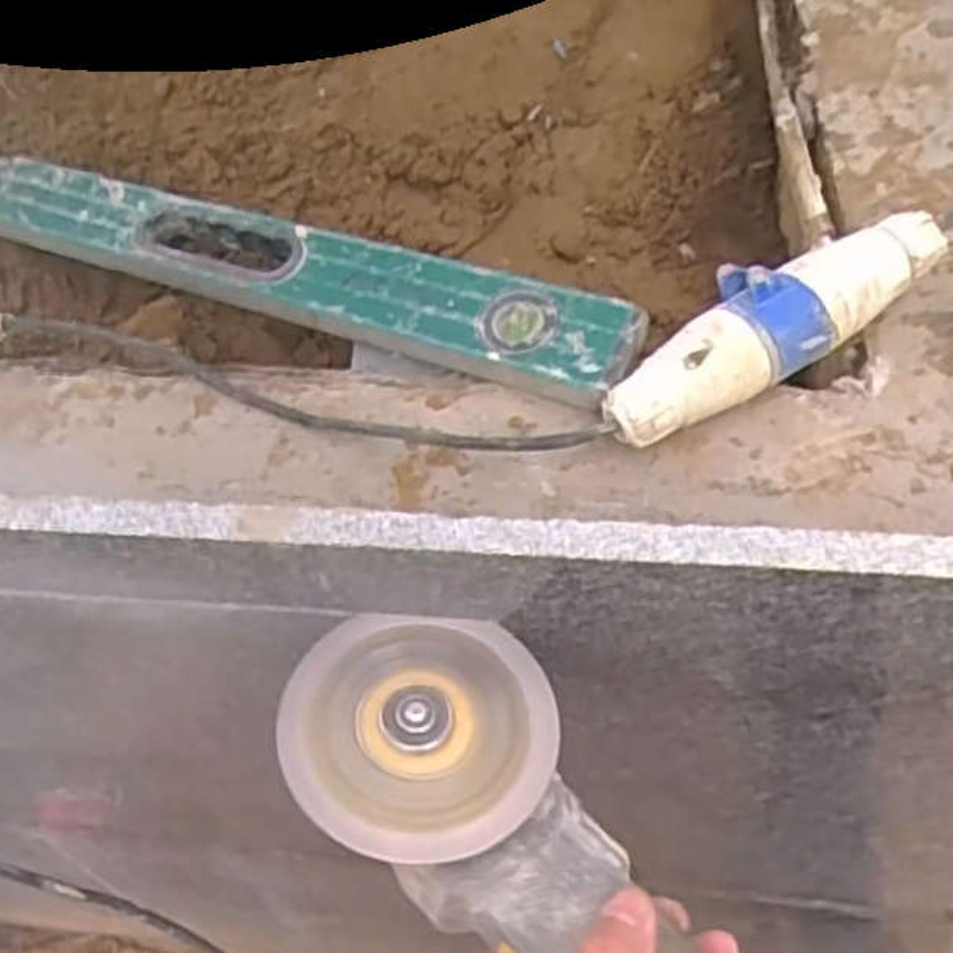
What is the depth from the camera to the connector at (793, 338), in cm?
50.2
